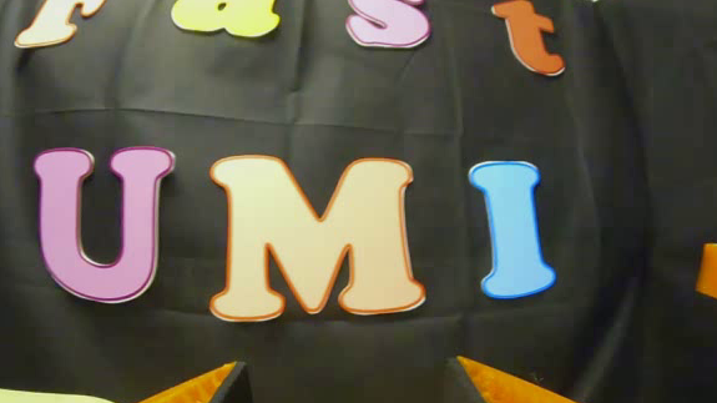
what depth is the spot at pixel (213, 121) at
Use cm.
66.0 cm.

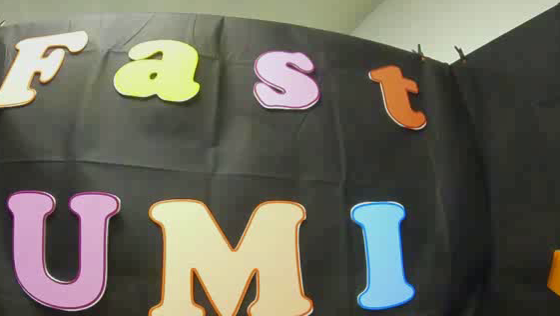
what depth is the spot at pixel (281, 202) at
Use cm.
70.9 cm.

